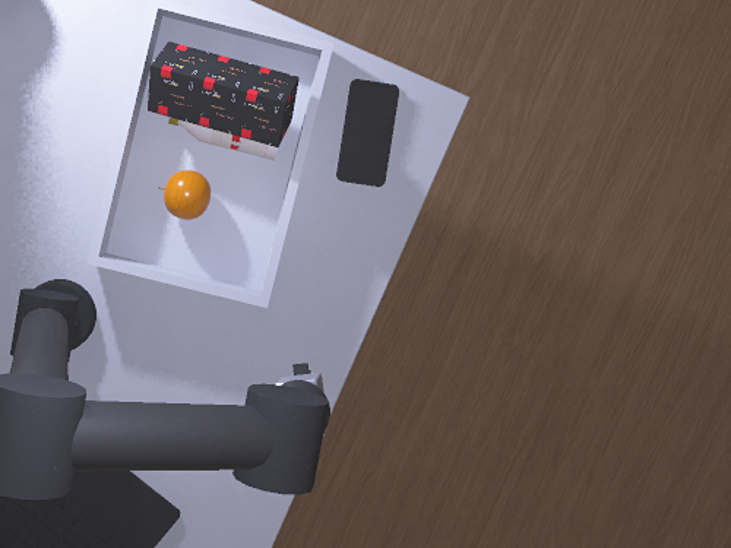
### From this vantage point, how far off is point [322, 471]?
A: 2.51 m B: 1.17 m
A

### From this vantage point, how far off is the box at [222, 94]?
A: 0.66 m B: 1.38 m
B

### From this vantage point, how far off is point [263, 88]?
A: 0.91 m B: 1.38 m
B

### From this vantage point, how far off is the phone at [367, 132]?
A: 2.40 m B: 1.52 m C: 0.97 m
B

